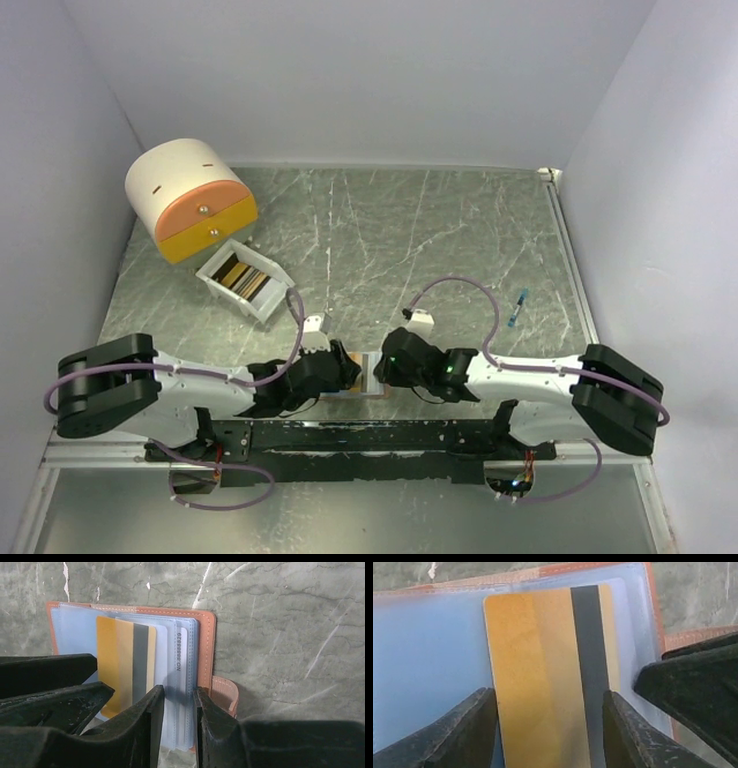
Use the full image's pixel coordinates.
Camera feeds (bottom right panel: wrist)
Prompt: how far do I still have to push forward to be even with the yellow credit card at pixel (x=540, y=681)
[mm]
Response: 13 mm

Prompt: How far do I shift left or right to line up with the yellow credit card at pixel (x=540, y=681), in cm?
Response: left 1.1 cm

